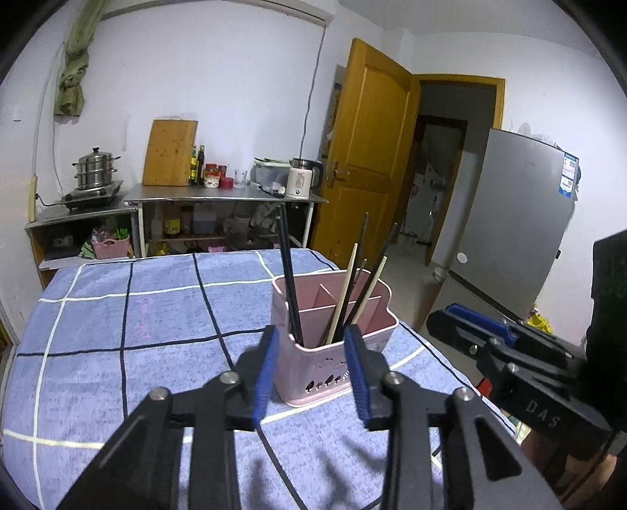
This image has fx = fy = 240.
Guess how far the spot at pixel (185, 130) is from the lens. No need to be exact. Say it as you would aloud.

Forty-six inches.

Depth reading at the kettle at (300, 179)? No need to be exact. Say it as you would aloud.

Fifty-two inches.

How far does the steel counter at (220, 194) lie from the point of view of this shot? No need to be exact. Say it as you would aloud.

Forty-seven inches.

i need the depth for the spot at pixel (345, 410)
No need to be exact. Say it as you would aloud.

Eleven inches.

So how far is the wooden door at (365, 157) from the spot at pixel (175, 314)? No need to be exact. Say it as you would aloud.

Sixty-five inches.

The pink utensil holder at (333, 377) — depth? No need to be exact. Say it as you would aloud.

Eleven inches.

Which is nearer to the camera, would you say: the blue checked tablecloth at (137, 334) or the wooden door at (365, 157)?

The blue checked tablecloth.

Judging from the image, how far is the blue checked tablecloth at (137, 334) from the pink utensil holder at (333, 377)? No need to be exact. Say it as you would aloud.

Twelve inches.

